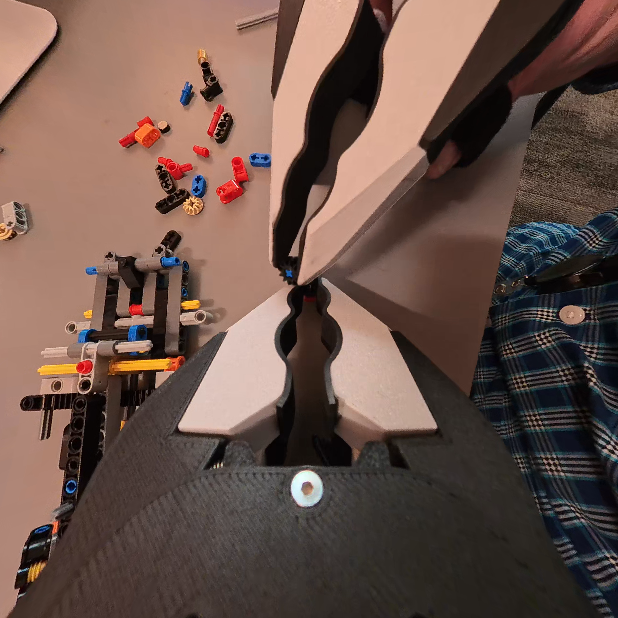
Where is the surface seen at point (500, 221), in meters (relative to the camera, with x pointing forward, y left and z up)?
(0.157, -0.116, 0.053)

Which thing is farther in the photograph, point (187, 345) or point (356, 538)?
point (187, 345)

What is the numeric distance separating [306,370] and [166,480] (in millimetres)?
96

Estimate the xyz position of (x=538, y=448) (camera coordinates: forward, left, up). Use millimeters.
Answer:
(135, -119, -72)

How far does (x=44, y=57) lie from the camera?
21.5cm

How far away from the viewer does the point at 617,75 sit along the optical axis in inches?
5.21

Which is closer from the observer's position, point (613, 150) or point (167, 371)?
point (167, 371)

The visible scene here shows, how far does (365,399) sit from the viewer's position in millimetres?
70

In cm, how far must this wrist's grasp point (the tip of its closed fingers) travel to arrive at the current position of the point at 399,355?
7.9

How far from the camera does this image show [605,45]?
0.10 metres

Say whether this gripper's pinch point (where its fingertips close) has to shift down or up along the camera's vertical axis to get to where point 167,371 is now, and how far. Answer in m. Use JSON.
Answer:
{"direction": "down", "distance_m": 0.047}

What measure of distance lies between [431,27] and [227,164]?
0.14m

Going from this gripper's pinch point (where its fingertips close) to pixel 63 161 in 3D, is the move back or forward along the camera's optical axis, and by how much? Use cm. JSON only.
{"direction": "forward", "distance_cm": 3.8}

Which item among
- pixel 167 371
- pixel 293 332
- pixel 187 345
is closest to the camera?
pixel 293 332

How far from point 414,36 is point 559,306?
0.15 m

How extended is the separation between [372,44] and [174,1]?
0.825 ft

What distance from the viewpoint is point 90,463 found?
0.11 m

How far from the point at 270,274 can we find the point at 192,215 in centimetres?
6.9

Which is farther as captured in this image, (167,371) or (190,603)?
(167,371)

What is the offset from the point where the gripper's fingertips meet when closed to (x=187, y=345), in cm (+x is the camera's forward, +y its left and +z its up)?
(0.0, 7.1, -3.7)

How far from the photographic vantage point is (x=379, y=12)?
0.10m

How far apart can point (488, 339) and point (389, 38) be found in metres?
0.18

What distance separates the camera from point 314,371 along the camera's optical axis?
0.14 meters

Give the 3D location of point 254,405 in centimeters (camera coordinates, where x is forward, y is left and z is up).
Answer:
(6.9, 1.4, -2.5)

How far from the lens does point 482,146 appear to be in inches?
4.14

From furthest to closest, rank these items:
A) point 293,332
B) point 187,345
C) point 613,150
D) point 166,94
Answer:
point 613,150, point 166,94, point 187,345, point 293,332

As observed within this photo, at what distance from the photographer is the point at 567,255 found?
17.4cm
